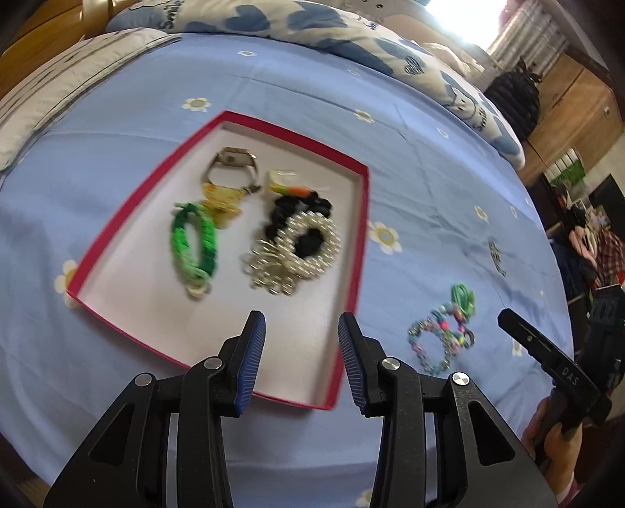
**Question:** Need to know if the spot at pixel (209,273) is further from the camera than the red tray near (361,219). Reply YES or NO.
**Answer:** NO

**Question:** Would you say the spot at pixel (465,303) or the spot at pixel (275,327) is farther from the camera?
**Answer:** spot at pixel (465,303)

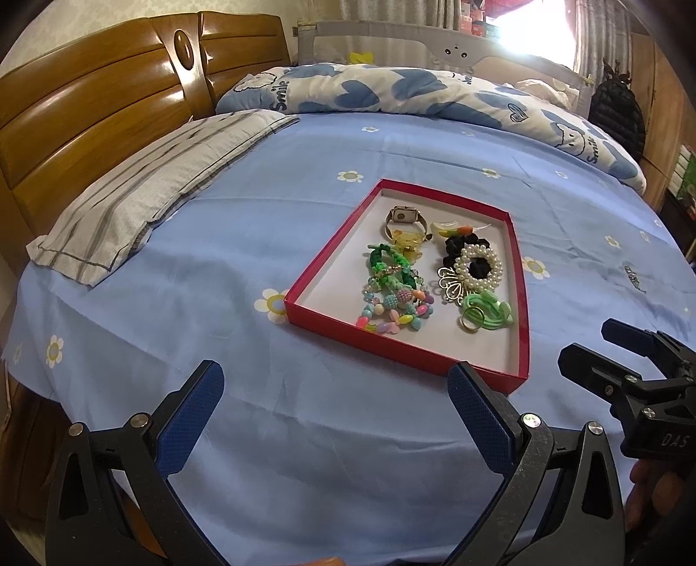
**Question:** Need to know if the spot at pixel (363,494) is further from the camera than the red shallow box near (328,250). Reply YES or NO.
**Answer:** NO

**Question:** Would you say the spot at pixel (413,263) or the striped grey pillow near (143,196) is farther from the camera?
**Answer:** striped grey pillow near (143,196)

